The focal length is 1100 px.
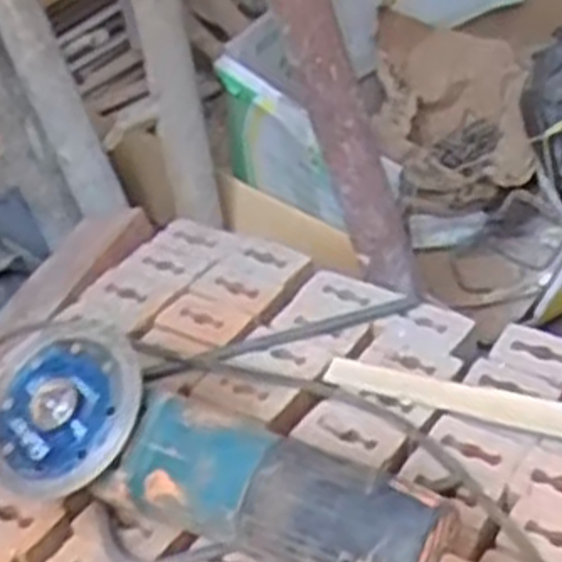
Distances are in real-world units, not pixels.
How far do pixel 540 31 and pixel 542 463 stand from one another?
2.943 feet

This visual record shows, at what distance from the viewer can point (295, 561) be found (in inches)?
21.95

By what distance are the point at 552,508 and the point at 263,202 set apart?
542mm

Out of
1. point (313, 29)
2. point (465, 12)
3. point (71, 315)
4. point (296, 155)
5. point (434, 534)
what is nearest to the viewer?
point (434, 534)

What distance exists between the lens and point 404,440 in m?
0.683

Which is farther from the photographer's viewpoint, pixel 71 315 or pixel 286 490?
pixel 71 315

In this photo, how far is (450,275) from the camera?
1152 millimetres

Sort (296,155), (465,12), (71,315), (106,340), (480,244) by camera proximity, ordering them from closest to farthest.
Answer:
(106,340) < (71,315) < (296,155) < (480,244) < (465,12)

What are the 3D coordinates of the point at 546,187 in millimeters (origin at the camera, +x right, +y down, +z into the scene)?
(286, -100, 1162)

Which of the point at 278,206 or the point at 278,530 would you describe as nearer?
the point at 278,530

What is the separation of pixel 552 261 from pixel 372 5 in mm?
374

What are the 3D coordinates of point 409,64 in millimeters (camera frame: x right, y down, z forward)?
(152, -256, 1278)

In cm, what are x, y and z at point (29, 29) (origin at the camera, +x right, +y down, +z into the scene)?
(-21.2, -21.3, 93.7)

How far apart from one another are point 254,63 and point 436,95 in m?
0.282

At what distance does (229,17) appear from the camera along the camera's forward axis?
1.357m

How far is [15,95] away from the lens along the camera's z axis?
0.990 meters

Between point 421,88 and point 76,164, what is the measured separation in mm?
459

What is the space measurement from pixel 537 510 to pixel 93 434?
25.2 cm

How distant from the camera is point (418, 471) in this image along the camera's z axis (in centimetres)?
66.3

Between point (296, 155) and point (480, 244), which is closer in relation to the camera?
point (296, 155)

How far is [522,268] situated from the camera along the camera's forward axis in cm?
115.4

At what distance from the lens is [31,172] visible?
1040mm

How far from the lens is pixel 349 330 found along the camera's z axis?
0.757 meters
